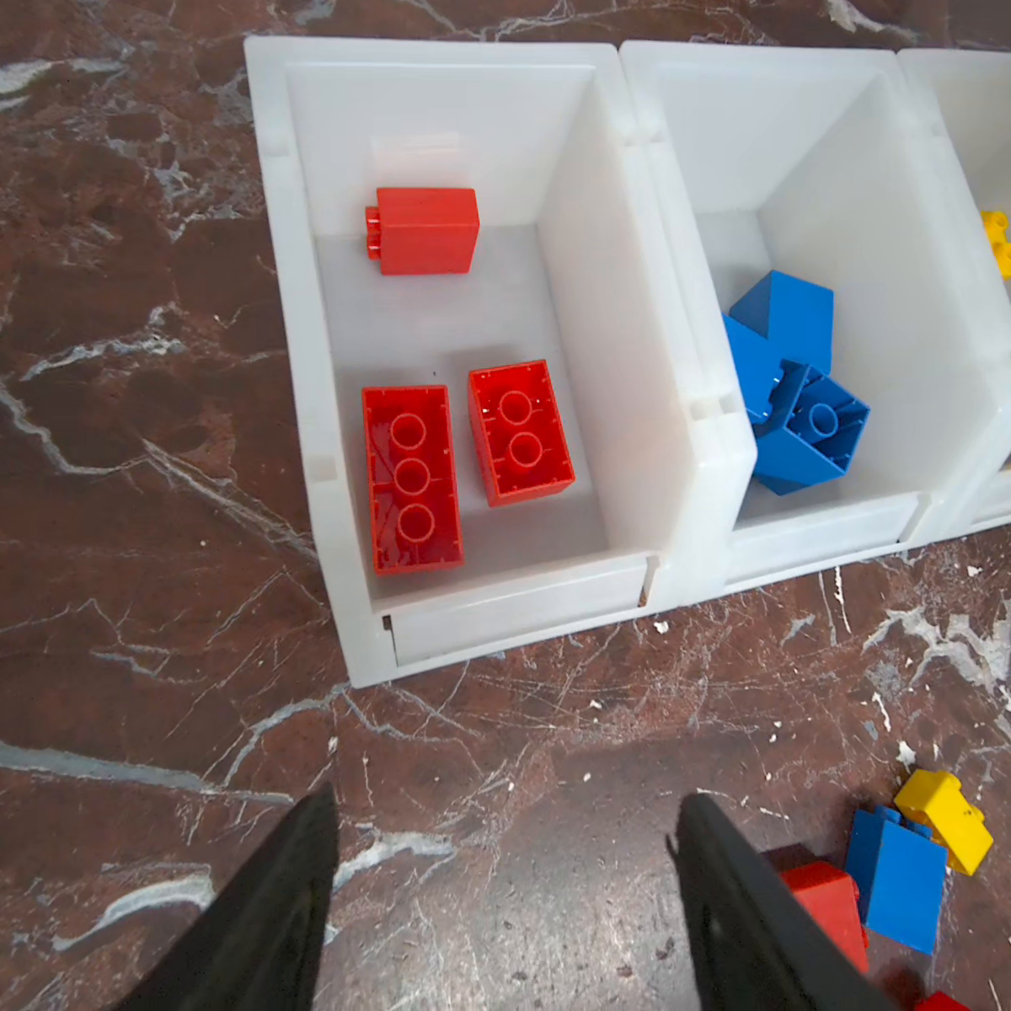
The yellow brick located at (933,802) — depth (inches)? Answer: 9 inches
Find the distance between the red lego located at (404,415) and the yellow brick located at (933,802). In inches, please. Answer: 10 inches
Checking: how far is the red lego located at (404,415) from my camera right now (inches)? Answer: 8 inches
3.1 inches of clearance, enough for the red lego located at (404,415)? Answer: yes
